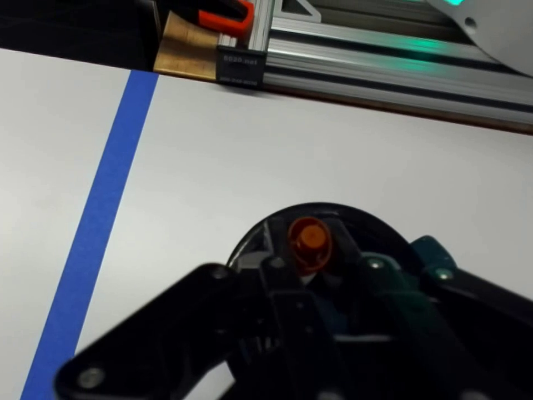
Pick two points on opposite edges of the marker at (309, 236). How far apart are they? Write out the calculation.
True size ≈ 2.2 cm
Opposite edges: (303, 217), (320, 270)
Size in pixels = √((320 − 303)² + (270 − 217)²) = 56 px
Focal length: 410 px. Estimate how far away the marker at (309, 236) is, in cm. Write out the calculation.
Depth = focal length × true size / size in pixels = 410 × 2.2 / 56 = 16.1 cm
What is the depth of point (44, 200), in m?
0.293
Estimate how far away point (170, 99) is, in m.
0.330
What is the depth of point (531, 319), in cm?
9.9
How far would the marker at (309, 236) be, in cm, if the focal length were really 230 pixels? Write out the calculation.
Depth = focal length × true size / size in pixels = 230 × 2.2 / 56 = 9.0 cm
